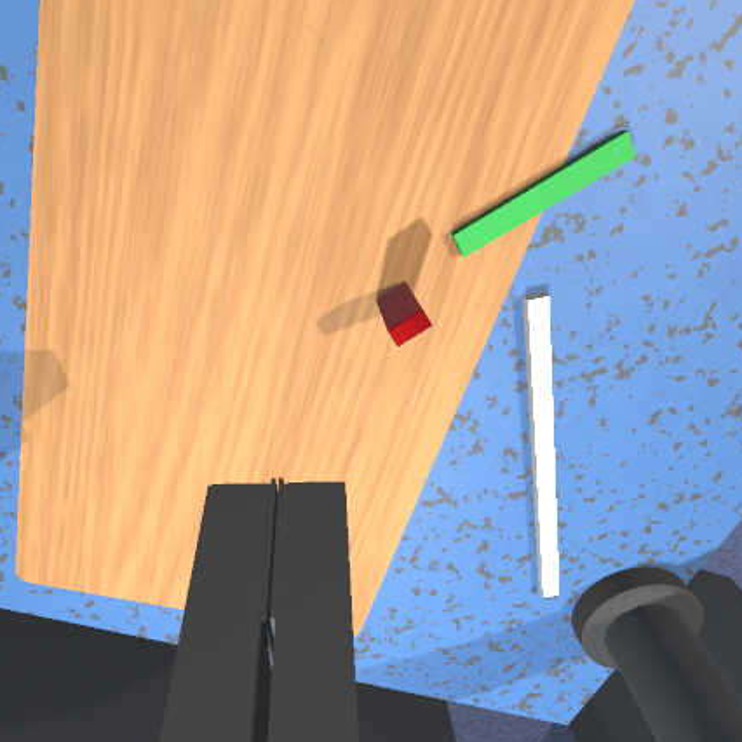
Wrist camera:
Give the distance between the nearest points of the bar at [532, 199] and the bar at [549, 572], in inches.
around 1.6 inches
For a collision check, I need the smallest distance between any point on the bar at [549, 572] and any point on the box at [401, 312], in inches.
around 2.4 inches
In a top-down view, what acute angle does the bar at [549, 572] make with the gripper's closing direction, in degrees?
around 79°
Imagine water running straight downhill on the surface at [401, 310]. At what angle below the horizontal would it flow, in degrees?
around 89°
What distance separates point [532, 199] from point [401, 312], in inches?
around 3.6 inches
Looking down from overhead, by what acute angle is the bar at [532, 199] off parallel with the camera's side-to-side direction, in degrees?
around 29°
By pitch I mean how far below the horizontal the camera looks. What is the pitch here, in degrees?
around 66°
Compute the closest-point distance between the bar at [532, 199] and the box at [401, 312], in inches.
around 1.3 inches
